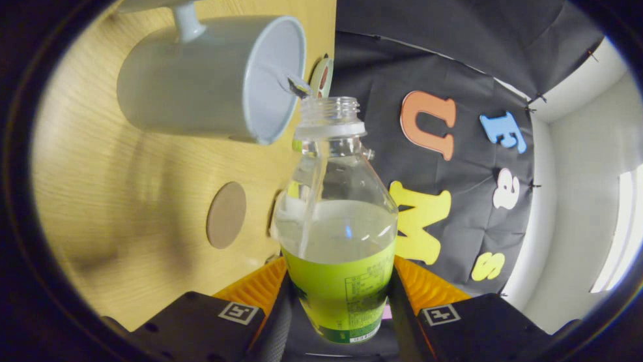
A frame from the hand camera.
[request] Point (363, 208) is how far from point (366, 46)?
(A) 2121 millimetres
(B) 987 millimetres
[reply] B
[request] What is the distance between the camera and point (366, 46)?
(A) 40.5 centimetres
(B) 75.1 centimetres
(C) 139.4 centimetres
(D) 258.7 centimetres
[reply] B
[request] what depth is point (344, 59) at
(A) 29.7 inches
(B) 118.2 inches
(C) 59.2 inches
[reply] A
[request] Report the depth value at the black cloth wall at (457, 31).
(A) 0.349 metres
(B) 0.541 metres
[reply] B
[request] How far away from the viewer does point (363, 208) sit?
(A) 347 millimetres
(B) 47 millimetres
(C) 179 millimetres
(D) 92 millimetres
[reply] D
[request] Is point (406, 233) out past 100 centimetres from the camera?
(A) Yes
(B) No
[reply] B
